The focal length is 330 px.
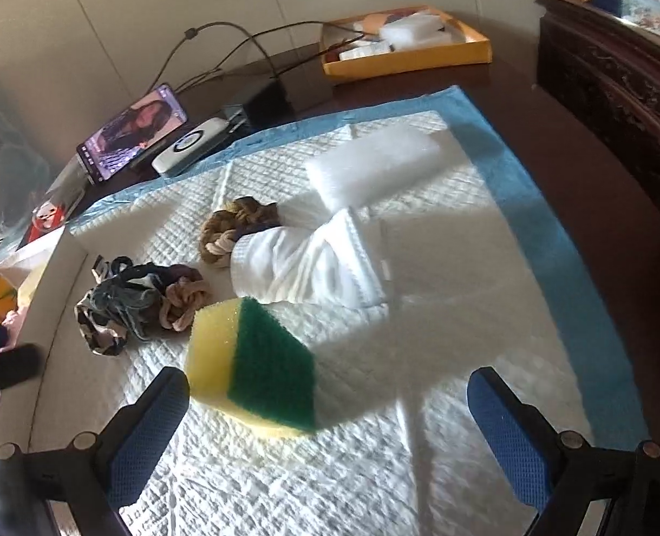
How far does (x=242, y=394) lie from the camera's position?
106 millimetres

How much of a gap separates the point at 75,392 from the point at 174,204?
0.195 meters

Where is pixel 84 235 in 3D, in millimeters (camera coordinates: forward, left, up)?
(325, 297, 41)

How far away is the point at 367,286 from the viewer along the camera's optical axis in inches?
5.96

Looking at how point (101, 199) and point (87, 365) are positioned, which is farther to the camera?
point (101, 199)

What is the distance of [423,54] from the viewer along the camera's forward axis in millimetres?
324

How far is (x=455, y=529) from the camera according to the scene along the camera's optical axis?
0.323ft

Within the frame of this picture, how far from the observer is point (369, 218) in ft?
0.697

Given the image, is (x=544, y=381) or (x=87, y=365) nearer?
(x=544, y=381)

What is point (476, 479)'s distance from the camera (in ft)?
0.359

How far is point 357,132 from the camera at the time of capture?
279mm

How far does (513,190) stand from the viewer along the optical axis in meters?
0.196

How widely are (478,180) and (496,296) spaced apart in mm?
92

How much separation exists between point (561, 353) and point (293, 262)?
0.144 metres

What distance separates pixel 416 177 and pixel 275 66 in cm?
41.6

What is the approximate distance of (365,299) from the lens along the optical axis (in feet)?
0.507

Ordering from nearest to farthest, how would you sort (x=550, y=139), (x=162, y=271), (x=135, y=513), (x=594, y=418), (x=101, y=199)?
1. (x=594, y=418)
2. (x=135, y=513)
3. (x=162, y=271)
4. (x=550, y=139)
5. (x=101, y=199)

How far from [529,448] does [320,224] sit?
0.183 meters

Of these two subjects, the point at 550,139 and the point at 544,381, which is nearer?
the point at 544,381

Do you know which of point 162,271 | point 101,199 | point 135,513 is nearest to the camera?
point 135,513

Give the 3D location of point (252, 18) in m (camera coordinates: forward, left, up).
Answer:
(0.506, 0.151, 0.489)

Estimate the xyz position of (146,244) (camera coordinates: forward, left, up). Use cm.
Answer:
(26.4, 16.1, 2.1)

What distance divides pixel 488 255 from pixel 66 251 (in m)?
0.371
